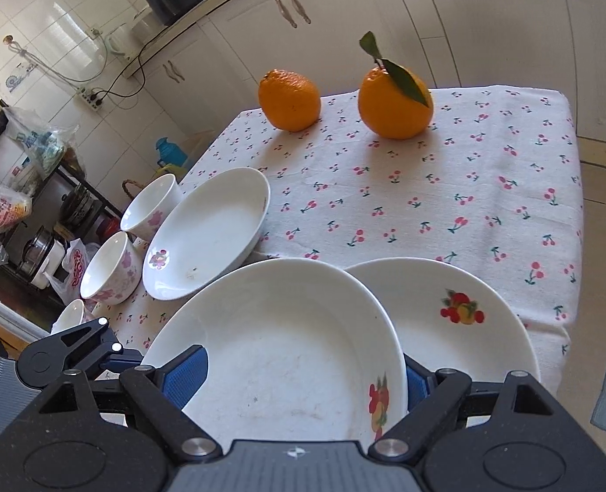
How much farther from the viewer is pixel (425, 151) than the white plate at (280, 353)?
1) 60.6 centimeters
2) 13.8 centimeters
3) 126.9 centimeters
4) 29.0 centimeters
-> 2
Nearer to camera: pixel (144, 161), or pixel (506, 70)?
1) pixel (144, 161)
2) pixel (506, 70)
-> 2
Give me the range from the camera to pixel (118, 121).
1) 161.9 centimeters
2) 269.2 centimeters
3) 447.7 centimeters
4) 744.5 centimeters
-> 1
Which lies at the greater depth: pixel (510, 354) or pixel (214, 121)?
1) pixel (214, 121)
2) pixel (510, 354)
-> 1
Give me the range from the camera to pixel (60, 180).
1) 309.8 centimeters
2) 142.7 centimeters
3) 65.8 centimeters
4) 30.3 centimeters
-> 2
